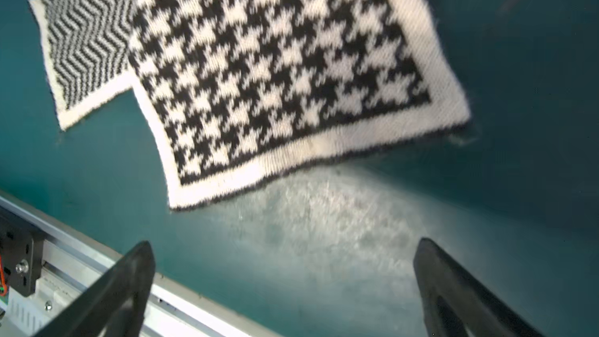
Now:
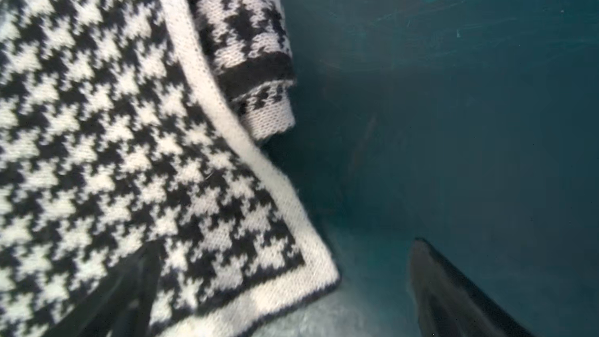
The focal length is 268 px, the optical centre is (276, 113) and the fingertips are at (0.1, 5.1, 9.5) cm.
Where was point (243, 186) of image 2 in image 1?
[372, 19]
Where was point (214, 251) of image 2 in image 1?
[336, 80]
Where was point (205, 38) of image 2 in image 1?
out of view
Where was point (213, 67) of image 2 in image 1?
out of view
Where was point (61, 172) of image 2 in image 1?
[205, 3]
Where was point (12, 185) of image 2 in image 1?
[171, 10]
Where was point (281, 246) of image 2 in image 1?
[407, 83]
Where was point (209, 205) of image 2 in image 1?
[332, 40]
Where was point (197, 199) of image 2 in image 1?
[322, 34]
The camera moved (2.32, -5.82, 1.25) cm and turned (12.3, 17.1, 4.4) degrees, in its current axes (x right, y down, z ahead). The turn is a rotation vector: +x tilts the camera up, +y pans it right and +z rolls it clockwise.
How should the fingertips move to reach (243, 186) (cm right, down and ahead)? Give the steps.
In image 1: (372, 19)
Lens distortion: small, but non-square pixels can throw off triangulation
Depth by eye ≈ 16.0 cm
Right of the camera ≈ -2.0 cm
Down from the camera ≈ 4.0 cm
From the fingertips = (right, down, depth) - fingertips = (-2.0, 4.0, 16.0) - (0.1, 5.1, 9.5) = (-2.1, -1.1, 6.5) cm
Between the fingers? no
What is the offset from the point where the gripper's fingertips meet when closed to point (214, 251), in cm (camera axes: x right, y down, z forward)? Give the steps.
In image 1: (336, 80)
Lens distortion: small, but non-square pixels can throw off triangulation
Depth by eye ≈ 15.6 cm
Right of the camera ≈ -3.7 cm
Down from the camera ≈ 7.5 cm
From the fingertips = (right, down, depth) - fingertips = (-3.7, 7.5, 15.6) - (0.1, 5.1, 9.5) = (-3.8, 2.4, 6.1) cm
Between the fingers? no
